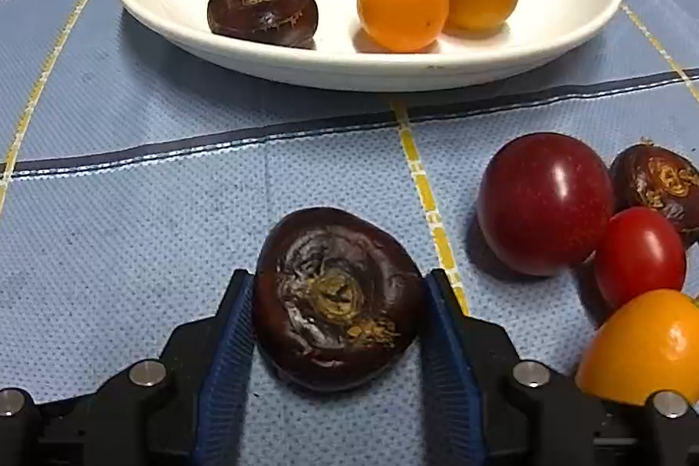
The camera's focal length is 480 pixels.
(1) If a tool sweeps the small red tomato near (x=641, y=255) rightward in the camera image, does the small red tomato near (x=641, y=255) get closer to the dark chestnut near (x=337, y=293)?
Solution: no
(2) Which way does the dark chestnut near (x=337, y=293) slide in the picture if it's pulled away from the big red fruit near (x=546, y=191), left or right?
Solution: left
